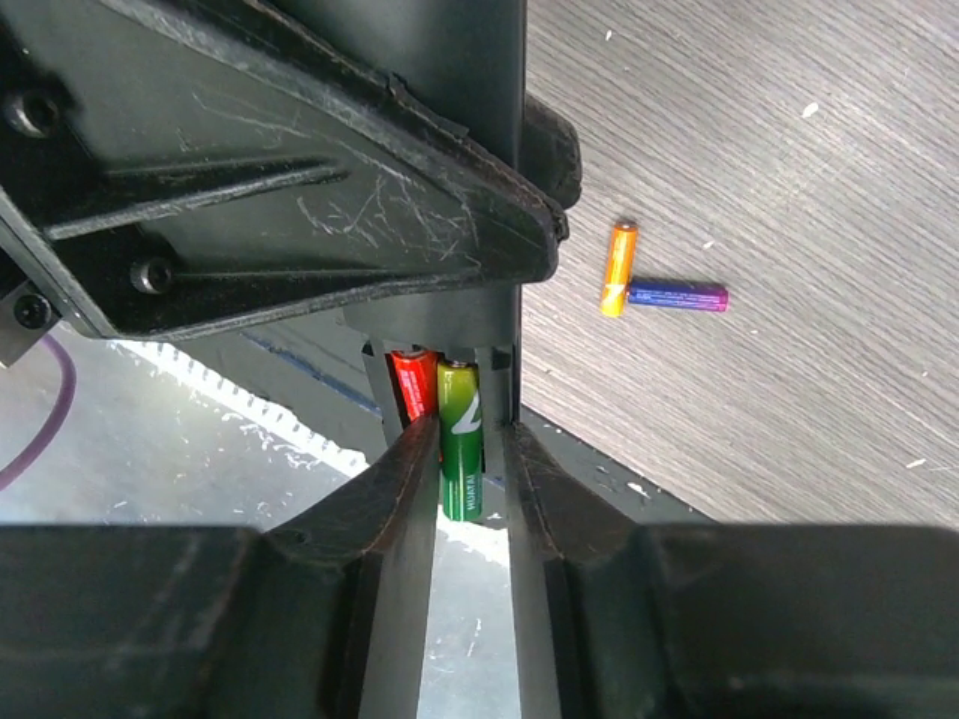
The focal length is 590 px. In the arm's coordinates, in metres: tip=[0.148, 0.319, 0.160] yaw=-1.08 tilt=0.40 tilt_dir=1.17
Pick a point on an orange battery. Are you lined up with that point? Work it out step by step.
Orange battery: at (624, 232)
Where the gripper would land: (470, 429)
Error right in the picture ≈ 0.029 m
Error up in the picture ≈ 0.008 m
Picture right, in the arm's axes = (cos(yaw), sin(yaw)) = (cos(-1.08), sin(-1.08)) = (0.471, -0.882)
Picture up, in the arm's axes = (-sin(yaw), cos(yaw)) = (0.882, 0.471)
Move = error right * picture right + error up * picture up = 0.029 * (0.471, -0.882) + 0.008 * (0.882, 0.471) = (0.021, -0.022) m
Target = tip + move = (0.148, 0.319) + (0.021, -0.022) = (0.169, 0.297) m
Length of the move = sqrt(0.021^2 + (-0.022)^2) = 0.030 m
Lined up (within 0.02 m)? 0.030 >= 0.02, so no
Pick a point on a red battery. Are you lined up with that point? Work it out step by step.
Red battery: at (414, 367)
Where the gripper would land: (470, 429)
Error right in the picture ≈ -0.011 m
Error up in the picture ≈ 0.023 m
Picture right, in the arm's axes = (cos(yaw), sin(yaw)) = (cos(-1.08), sin(-1.08)) = (0.471, -0.882)
Picture up, in the arm's axes = (-sin(yaw), cos(yaw)) = (0.882, 0.471)
Move = error right * picture right + error up * picture up = -0.011 * (0.471, -0.882) + 0.023 * (0.882, 0.471) = (0.015, 0.021) m
Target = tip + move = (0.148, 0.319) + (0.015, 0.021) = (0.163, 0.340) m
Length of the move = sqrt(0.015^2 + 0.021^2) = 0.026 m
Lined up (within 0.02 m)? 0.026 >= 0.02, so no
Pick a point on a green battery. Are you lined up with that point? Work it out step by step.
Green battery: at (457, 385)
Where the gripper would land: (470, 429)
Error right in the picture ≈ -0.001 m
Error up in the picture ≈ 0.019 m
Picture right, in the arm's axes = (cos(yaw), sin(yaw)) = (cos(-1.08), sin(-1.08)) = (0.471, -0.882)
Picture up, in the arm's axes = (-sin(yaw), cos(yaw)) = (0.882, 0.471)
Move = error right * picture right + error up * picture up = -0.001 * (0.471, -0.882) + 0.019 * (0.882, 0.471) = (0.016, 0.010) m
Target = tip + move = (0.148, 0.319) + (0.016, 0.010) = (0.164, 0.329) m
Length of the move = sqrt(0.016^2 + 0.010^2) = 0.019 m
Lined up (within 0.02 m)? 0.019 < 0.02, so yes
